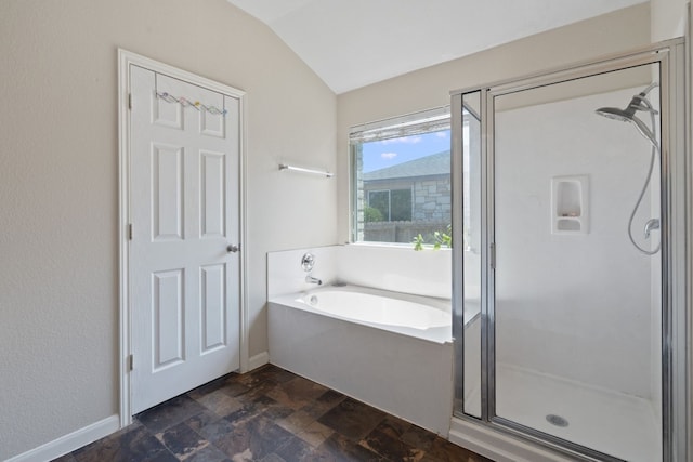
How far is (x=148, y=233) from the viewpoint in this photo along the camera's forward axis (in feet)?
6.57

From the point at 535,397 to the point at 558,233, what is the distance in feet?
3.62

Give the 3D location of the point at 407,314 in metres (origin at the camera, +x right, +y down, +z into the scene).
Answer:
(0.50, 0.69, 2.75)

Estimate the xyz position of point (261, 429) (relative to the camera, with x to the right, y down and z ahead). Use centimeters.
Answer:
(-48, 111, 188)

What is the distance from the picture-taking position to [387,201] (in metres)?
3.22

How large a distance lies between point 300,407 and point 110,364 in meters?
1.10

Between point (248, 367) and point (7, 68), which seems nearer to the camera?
point (7, 68)

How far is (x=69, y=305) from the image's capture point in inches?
67.3

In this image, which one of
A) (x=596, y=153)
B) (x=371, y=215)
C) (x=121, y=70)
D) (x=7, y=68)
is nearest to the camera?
(x=7, y=68)

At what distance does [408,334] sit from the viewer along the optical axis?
6.29ft

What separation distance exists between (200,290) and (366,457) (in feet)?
4.75

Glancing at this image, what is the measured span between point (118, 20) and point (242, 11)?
917 mm

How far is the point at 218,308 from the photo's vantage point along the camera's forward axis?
238 cm

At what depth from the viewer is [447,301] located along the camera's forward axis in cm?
269

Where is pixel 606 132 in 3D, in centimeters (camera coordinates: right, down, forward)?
(166, -63, 214)

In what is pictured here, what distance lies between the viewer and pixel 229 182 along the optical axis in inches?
95.2

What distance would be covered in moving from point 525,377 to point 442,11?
2.56 meters

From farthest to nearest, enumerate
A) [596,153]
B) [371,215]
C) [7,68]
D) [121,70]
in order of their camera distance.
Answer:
[371,215] → [596,153] → [121,70] → [7,68]

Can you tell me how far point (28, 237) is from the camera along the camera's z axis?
5.19ft

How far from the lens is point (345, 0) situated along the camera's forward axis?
2.34 m

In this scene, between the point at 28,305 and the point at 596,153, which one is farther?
the point at 596,153

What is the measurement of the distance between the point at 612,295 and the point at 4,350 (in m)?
3.33
